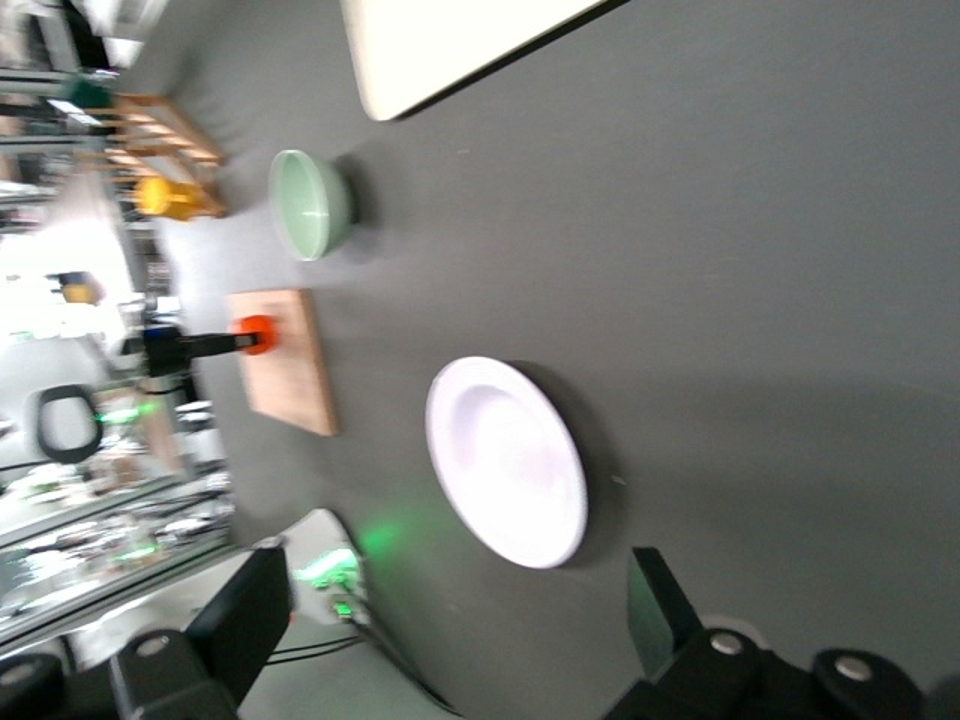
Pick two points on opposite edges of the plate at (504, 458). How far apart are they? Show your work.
True size ≈ 21.7 cm
Opposite edges: (456, 362), (557, 565)
Apparent size = √((557 − 456)² + (565 − 362)²) = 227 px
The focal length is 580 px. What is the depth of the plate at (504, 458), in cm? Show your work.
Depth = focal length × true size ÷ apparent size = 580 × 21.7 ÷ 227 = 55.4 cm
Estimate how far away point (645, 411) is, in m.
0.465
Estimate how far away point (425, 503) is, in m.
0.775
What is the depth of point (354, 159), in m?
0.690
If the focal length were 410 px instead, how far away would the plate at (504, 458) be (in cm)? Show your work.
Depth = focal length × true size ÷ apparent size = 410 × 21.7 ÷ 227 = 39.2 cm
